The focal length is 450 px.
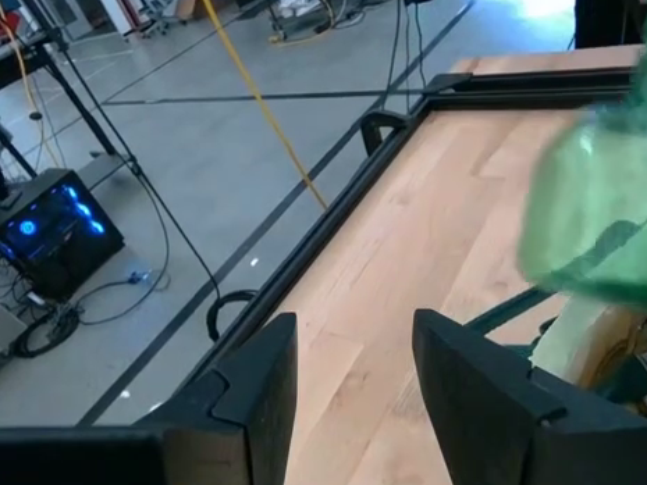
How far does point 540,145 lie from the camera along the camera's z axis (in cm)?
56.3

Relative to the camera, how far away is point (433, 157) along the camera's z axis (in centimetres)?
61.3

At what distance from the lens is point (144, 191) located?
9.616 ft

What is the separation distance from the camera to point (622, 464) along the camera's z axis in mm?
45

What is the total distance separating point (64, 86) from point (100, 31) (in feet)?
13.32

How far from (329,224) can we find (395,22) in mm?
3996

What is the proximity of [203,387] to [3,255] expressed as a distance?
2497 millimetres

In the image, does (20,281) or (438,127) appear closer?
(438,127)

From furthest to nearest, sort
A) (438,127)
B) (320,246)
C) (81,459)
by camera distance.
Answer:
(438,127) > (320,246) > (81,459)

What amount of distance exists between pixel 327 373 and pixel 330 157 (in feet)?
7.19

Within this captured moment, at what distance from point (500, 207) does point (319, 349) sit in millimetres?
253

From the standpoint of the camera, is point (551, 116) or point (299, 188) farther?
point (299, 188)

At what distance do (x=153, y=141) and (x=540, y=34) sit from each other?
286.1cm

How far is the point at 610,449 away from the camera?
46mm

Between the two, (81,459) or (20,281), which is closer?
(81,459)

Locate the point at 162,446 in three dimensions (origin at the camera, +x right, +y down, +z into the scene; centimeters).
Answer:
(-1.3, 1.6, 3.5)

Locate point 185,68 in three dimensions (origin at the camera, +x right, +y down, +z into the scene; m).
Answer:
(-1.547, -1.949, 5.011)

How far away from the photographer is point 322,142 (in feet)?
8.87

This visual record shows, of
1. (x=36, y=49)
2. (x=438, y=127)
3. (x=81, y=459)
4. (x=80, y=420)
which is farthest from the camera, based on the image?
(x=36, y=49)

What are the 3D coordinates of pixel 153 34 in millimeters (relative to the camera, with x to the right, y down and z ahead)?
(-2443, -3000, 6400)

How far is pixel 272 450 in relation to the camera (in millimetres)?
74

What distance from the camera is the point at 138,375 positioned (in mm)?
1678

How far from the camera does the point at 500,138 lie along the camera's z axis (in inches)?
23.70
